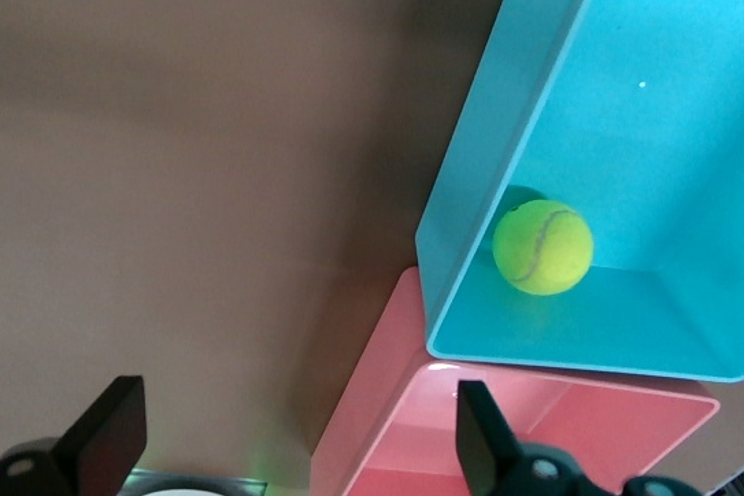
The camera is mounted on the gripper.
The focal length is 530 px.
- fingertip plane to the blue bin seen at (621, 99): 19.4 cm
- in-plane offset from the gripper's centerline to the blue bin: right by 19.7 cm, up by 10.3 cm
